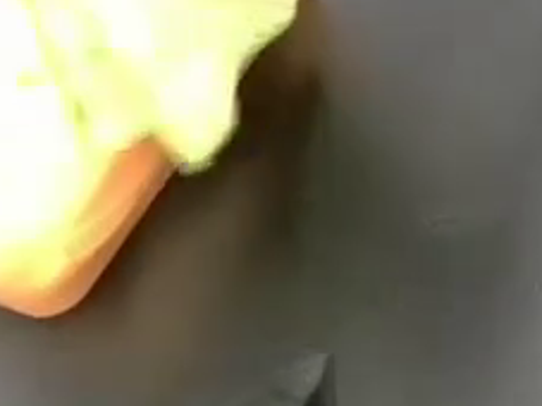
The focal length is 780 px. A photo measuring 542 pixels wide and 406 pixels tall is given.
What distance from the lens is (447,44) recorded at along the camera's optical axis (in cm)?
37.4

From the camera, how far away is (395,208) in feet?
1.05

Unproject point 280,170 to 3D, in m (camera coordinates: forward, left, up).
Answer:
(0.359, -0.006, 0.014)

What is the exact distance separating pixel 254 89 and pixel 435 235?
14.1 centimetres

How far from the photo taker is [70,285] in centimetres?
34.2

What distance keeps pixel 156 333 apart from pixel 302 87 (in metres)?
0.14

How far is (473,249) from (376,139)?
80mm

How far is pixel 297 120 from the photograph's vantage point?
0.38 m

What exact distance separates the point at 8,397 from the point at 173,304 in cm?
7.4

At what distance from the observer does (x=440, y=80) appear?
0.36 metres

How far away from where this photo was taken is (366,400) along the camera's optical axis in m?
0.27

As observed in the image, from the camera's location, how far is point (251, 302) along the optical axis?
0.32 m

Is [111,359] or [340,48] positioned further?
[340,48]

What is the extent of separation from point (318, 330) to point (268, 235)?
0.06 meters

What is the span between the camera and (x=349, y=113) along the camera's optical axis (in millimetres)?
367

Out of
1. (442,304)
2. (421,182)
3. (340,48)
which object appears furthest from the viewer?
(340,48)

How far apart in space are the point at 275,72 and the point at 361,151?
8.1cm

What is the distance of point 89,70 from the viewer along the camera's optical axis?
0.31 metres

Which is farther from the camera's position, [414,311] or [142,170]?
[142,170]

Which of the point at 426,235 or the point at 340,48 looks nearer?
the point at 426,235

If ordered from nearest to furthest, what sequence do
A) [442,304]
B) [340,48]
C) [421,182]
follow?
[442,304], [421,182], [340,48]

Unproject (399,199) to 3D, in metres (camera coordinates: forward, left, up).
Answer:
(0.322, -0.054, 0.002)

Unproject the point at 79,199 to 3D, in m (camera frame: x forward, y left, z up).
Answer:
(0.337, 0.076, 0.001)
